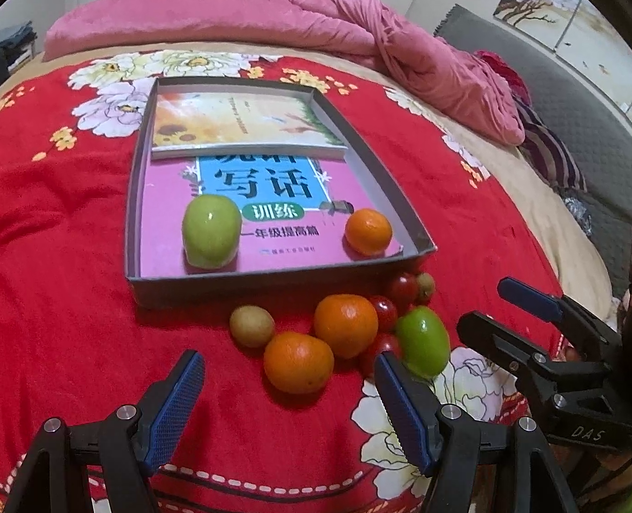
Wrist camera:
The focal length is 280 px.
Query: Need the closer of the spot at [419, 255] and the spot at [84, 262] to the camera. Reply in plain English.
Result: The spot at [84, 262].
Query: Need the closer of the spot at [444, 67] and the spot at [185, 172] to the camera. Reply in plain English.
Result: The spot at [185, 172].
Query: Need the closer of the spot at [425, 197] and the spot at [121, 249] to the camera. Reply in plain English.
Result: The spot at [121, 249].
Query: Under 56 mm from the camera, the spot at [289, 504]?
Result: no
Query: What is the distance between the spot at [185, 172] and the spot at [425, 197], measured point to point? Reply in plain English.
Result: Around 263 mm, point to point.
Query: How much distance lies between the spot at [289, 504] and the spot at [121, 249], point to point? Reply in plain English.
Result: I'd say 198 mm.
